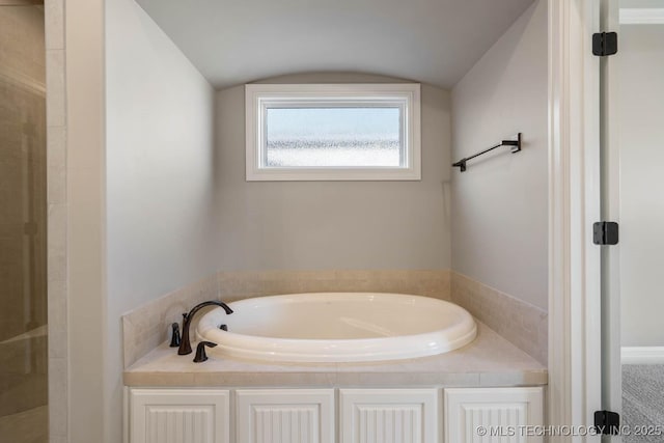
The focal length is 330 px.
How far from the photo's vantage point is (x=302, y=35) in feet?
5.97

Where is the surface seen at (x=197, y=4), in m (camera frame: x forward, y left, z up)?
(1.50, 0.61, 0.99)

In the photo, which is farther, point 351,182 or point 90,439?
point 351,182

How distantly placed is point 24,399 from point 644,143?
11.3 feet

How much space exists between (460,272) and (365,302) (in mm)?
660

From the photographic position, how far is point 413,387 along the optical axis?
1237 millimetres

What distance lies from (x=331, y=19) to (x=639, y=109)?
1950 millimetres

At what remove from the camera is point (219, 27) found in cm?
168

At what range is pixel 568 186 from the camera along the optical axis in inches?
46.5

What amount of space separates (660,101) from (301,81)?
2.25 metres

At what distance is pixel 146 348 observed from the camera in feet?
4.61

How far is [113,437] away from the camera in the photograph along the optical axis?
3.98 ft

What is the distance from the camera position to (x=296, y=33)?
5.89 feet

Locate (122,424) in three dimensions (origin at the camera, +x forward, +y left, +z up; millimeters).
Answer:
(1252, 793, -772)

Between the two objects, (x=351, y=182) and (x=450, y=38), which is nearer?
(x=450, y=38)

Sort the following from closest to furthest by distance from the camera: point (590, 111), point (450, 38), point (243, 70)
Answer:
point (590, 111) < point (450, 38) < point (243, 70)

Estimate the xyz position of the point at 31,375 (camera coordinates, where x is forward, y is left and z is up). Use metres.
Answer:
(1.36, 1.24, -0.63)

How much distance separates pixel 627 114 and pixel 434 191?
1.23m

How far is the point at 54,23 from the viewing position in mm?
1181

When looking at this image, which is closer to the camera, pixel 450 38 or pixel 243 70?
pixel 450 38

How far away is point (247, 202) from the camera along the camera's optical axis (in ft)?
7.78

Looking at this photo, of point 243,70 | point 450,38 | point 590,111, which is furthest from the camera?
point 243,70

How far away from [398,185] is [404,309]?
0.87 m
